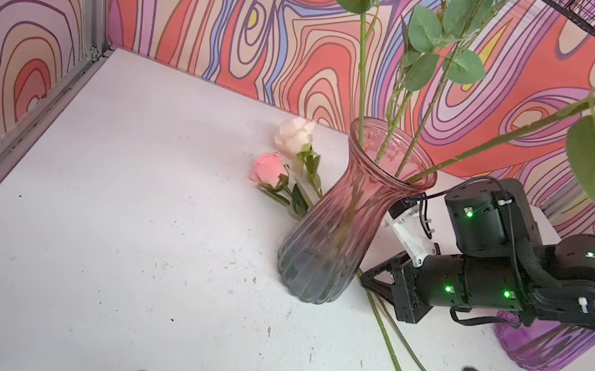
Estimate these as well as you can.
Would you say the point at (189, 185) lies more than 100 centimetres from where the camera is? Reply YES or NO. NO
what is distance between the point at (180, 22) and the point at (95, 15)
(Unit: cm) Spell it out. Fifteen centimetres
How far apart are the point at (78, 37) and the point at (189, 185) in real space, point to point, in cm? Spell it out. Thirty-eight centimetres
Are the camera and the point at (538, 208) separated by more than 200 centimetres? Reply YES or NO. NO
